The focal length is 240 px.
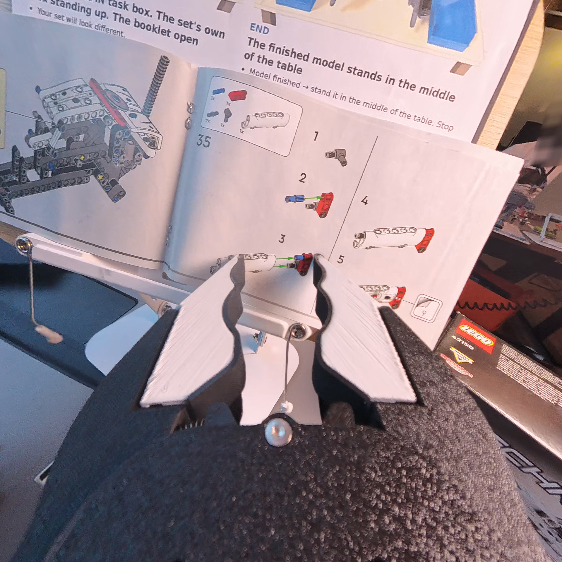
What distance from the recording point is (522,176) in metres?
1.157

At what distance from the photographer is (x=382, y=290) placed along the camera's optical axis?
0.150 m

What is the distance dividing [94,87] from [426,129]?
19.6 cm

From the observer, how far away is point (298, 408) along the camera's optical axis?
0.905 feet

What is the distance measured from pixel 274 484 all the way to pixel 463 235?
0.161 m

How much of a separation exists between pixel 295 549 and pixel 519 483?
0.762ft

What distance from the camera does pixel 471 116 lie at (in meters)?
0.130

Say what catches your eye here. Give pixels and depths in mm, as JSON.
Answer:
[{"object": "larger printed sheet", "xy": [334, 61], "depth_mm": 130}]

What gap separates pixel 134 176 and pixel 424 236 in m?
0.184

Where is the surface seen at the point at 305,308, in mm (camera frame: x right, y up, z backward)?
(16, -18, -153)

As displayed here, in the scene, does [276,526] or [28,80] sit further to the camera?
[28,80]

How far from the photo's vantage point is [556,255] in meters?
1.096

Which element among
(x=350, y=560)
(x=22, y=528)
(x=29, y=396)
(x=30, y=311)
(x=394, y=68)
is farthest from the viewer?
(x=30, y=311)

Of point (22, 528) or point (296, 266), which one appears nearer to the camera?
point (296, 266)

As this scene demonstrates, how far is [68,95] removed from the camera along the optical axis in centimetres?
14.4

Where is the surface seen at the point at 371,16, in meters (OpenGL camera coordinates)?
(0.048, 0.140, -0.125)

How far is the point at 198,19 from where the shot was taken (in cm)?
13.3

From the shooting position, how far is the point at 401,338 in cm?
8.0
